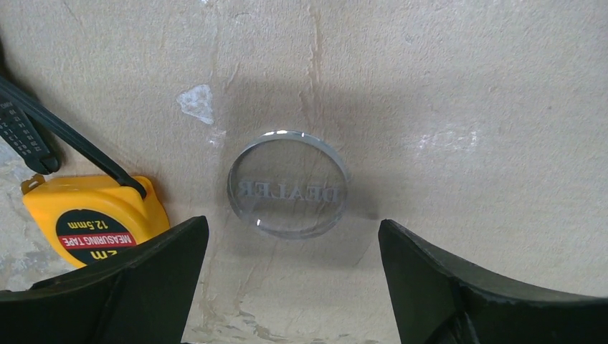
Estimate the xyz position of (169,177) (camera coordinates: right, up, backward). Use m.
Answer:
(-0.070, -0.002, -0.156)

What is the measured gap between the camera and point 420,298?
94 mm

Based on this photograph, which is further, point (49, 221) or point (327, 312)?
point (327, 312)

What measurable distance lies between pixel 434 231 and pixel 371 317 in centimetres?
7.6

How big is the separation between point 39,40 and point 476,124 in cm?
18.7

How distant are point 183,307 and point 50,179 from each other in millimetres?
102

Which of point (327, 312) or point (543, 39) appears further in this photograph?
point (327, 312)

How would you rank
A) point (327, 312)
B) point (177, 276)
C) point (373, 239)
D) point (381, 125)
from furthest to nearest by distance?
1. point (327, 312)
2. point (373, 239)
3. point (381, 125)
4. point (177, 276)

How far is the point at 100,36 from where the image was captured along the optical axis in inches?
4.90

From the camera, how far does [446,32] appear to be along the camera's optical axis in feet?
0.381

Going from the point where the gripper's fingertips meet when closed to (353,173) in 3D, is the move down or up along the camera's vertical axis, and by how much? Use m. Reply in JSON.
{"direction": "up", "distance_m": 0.024}

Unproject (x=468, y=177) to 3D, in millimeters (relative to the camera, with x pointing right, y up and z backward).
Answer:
(76, -2, -145)

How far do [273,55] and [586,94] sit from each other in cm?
12.7

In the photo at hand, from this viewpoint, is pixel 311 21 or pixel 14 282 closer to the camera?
pixel 311 21

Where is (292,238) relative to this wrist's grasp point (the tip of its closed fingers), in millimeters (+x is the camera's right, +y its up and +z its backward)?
(-1, -11, -21)

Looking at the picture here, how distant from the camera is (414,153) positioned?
14.1cm

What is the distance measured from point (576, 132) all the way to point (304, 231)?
0.432ft

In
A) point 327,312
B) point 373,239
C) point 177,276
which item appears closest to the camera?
point 177,276

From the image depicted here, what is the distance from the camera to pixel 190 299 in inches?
5.00

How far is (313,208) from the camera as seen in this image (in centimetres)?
15.9

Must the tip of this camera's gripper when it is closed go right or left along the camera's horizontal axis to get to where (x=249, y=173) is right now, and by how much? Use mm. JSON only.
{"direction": "left", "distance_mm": 20}

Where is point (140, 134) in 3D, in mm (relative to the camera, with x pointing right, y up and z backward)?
(-79, 18, -145)

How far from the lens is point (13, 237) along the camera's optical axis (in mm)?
184

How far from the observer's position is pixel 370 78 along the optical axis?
126mm

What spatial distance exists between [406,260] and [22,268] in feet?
0.778

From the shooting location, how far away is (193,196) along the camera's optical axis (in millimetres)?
161

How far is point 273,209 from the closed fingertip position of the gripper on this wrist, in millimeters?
17
